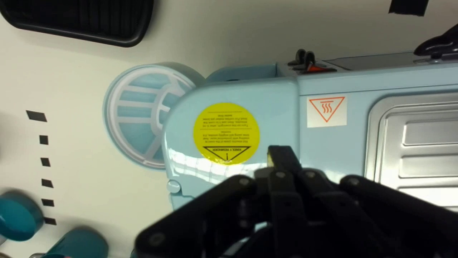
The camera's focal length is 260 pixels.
Input: Please work out how wide the round yellow sticker is. In m, please. Roughly is fine.
Output: 0.06 meters
